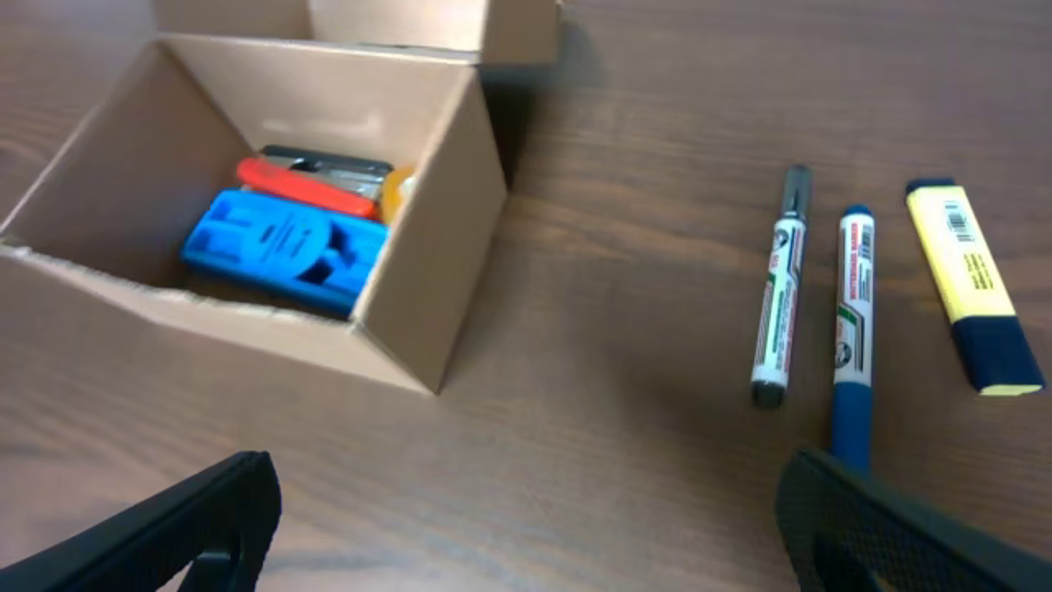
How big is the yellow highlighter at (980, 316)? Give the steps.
Physical size: about 11.4 cm
Opposite edges: (924, 182), (1013, 395)
Apparent size = sqrt((1013 - 924)^2 + (395 - 182)^2) = 231 px
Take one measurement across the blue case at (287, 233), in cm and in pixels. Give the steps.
Physical size: about 5.4 cm
Opposite edges: (270, 288), (297, 203)
Apparent size = sqrt((297 - 270)^2 + (288 - 203)^2) = 89 px
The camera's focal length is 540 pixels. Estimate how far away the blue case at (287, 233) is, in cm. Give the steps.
Distance = focal length * physical size / apparent size = 540 * 5.4 / 89 = 32.8 cm
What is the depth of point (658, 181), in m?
0.322
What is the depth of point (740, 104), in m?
0.339
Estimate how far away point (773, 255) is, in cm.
27.8
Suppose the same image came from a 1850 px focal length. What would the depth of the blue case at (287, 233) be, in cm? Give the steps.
Distance = focal length * physical size / apparent size = 1850 * 5.4 / 89 = 112.2 cm
